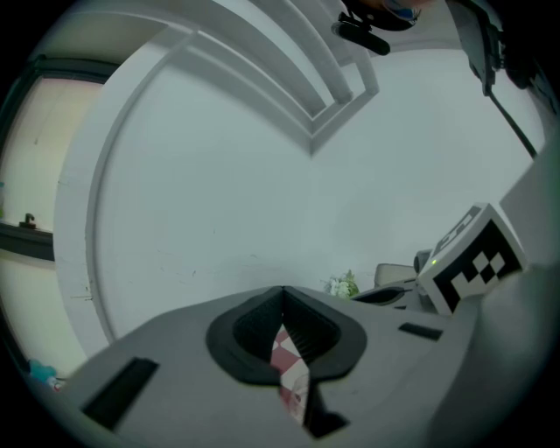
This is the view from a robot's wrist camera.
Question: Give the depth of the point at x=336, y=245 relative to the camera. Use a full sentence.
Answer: From the viewpoint of this photo, the point at x=336, y=245 is 67.7 centimeters away.

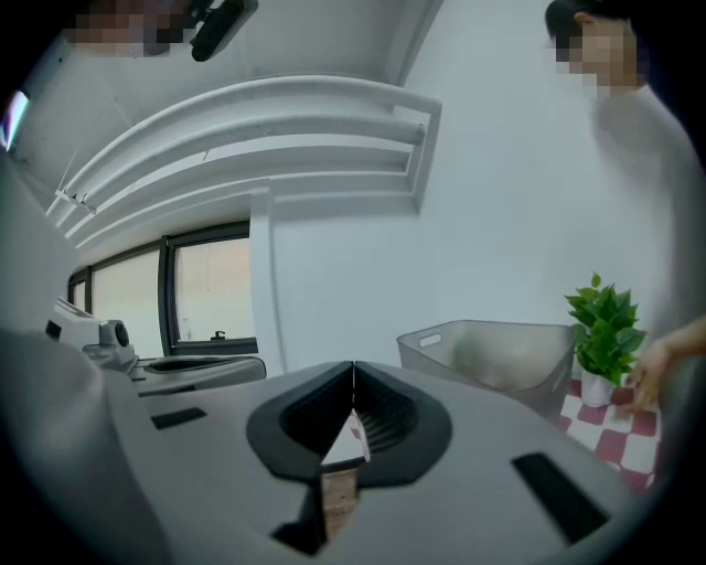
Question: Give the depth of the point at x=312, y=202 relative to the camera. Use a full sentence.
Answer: From the viewpoint of this photo, the point at x=312, y=202 is 83.7 centimeters away.

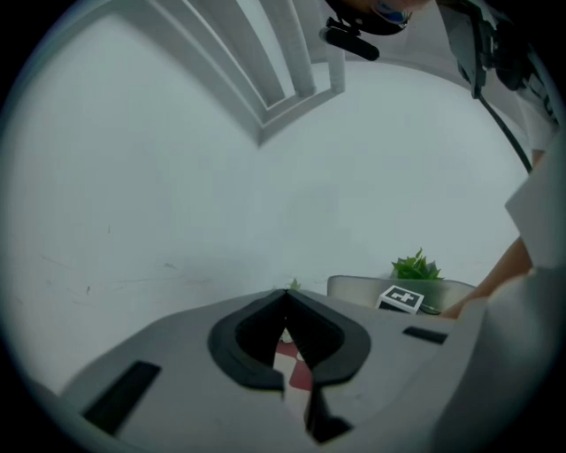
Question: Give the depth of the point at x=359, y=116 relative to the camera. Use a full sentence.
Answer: From the viewpoint of this photo, the point at x=359, y=116 is 50.7 centimeters away.

